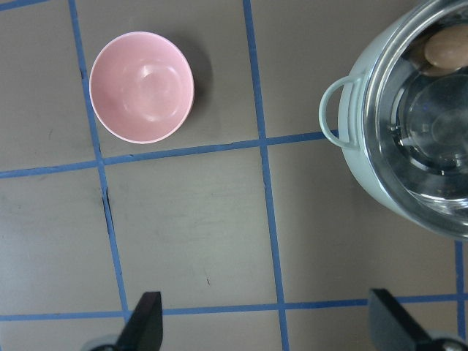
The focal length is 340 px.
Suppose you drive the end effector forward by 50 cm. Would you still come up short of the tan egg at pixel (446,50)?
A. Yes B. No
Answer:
B
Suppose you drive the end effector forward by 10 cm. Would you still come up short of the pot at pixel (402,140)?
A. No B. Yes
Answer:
B
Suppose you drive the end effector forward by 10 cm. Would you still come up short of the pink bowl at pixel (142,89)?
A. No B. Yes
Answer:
B
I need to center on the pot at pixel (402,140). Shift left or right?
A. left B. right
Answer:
B
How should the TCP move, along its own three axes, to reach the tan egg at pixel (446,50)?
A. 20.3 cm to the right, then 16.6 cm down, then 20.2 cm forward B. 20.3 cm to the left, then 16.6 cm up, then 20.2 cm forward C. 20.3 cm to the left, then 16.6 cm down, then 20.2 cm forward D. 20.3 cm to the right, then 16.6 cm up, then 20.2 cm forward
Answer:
D
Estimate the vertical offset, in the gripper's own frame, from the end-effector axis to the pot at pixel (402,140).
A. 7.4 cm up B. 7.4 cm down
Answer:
A
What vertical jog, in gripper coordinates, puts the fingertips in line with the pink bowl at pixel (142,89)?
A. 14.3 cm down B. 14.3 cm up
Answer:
B
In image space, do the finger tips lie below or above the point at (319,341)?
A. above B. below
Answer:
A
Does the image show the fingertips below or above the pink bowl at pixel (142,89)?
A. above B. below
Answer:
B
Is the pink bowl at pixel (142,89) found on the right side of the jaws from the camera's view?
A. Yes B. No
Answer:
B
